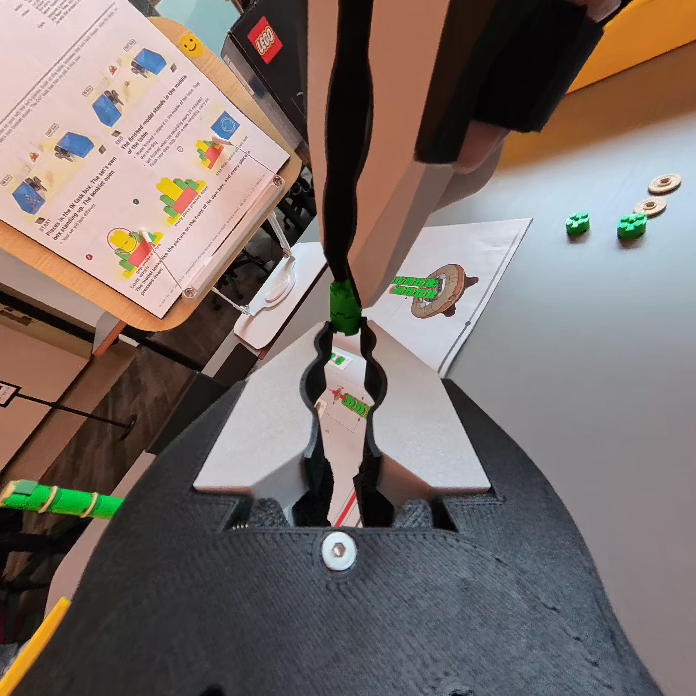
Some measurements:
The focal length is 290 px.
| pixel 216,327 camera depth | 270 cm |
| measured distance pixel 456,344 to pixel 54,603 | 73 cm |
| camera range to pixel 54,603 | 47 cm |
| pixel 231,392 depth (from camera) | 9 cm |
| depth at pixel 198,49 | 36 cm |
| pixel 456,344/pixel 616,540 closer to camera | Pixel 616,540 |
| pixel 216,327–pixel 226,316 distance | 14 cm |
